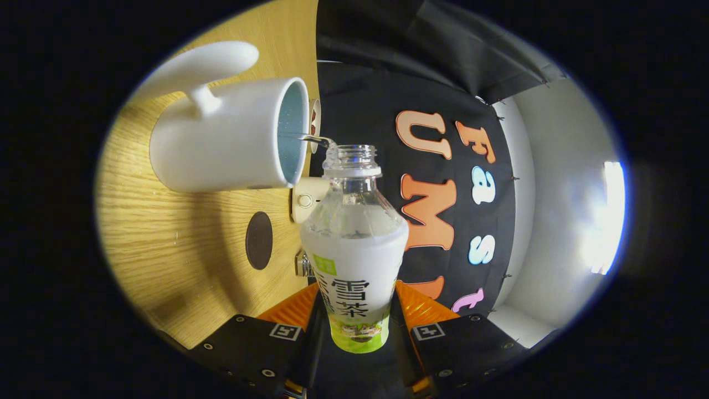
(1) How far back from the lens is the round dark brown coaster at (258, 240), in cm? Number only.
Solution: 23.9
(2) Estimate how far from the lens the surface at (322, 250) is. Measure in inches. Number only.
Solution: 3.3
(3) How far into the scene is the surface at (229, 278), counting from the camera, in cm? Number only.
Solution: 14.5
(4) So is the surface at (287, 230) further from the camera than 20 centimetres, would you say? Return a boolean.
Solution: True
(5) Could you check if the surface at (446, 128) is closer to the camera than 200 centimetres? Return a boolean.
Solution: True
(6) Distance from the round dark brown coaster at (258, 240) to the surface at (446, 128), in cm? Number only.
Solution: 99.5
